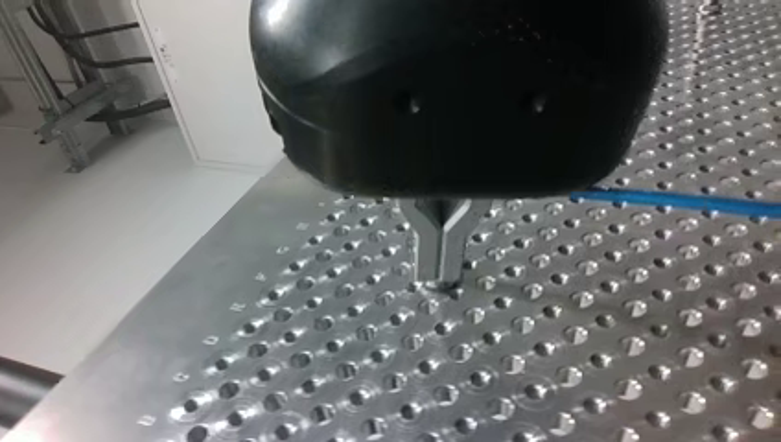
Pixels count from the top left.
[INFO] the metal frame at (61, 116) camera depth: 1.661m
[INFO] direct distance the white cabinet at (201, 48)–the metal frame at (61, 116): 0.565m
